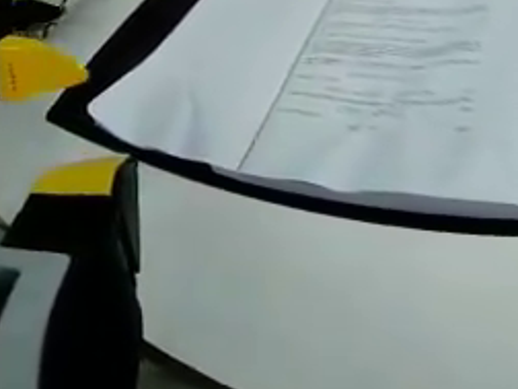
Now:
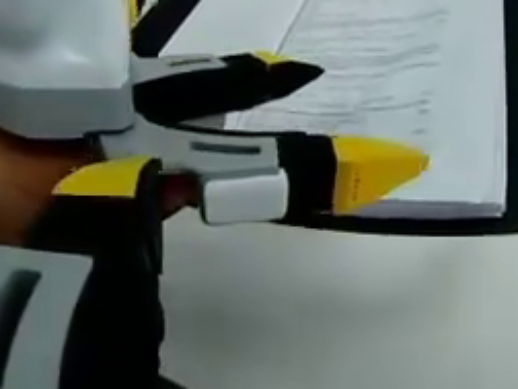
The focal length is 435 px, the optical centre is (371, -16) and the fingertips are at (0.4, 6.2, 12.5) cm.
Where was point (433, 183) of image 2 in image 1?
[470, 182]
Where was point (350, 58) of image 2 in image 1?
[386, 47]
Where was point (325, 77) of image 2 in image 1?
[361, 64]
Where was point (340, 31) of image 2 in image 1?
[375, 18]
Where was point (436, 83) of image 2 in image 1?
[477, 81]
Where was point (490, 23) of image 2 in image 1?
out of view
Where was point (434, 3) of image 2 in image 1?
out of view
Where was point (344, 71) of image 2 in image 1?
[380, 59]
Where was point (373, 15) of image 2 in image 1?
[410, 4]
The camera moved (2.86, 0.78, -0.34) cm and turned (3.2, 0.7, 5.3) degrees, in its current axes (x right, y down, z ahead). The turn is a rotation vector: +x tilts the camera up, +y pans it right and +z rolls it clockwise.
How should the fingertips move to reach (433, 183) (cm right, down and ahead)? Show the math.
Match in image 1: (470, 182)
Lens distortion: too large to triangulate
Estimated depth ≈ 20.8 cm
Right of the camera ≈ 3.2 cm
Down from the camera ≈ 10.3 cm
From the fingertips = (right, down, depth) - fingertips = (3.2, 10.3, 20.8) - (0.4, 6.2, 12.5) = (2.8, 4.1, 8.3) cm
Between the fingers? no
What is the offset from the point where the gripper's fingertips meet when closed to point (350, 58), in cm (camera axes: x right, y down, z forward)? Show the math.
Match in image 1: (386, 47)
Lens distortion: small
With the camera's turn undone = (386, 47) rotated by (-3.2, -0.7, -5.3) degrees = (388, 71)
Parallax in x = 388 - 350 = 38 px
Pixels from centre = 388 - 371 = 17 px
Depth = (focal length * move right - pixels from centre * move ahead) / parallax = (435 * 2.86 - 17 * (-0.34)) / 38 = (1244.1 - (-5.78)) / 38 = 1249.88 / 38 = 32.9 cm
Right of the camera = (x - centre x) * depth / focal length = (350 - 371) * 32.9 / 435 = -1.6 cm
Down from the camera = (y - centre y) * depth / focal length = (58 - (-16)) * 32.9 / 435 = 5.6 cm
From the fingertips = (right, down, depth) - fingertips = (-1.6, 5.6, 32.9) - (0.4, 6.2, 12.5) = (-2.0, -0.6, 20.4) cm
Between the fingers? no
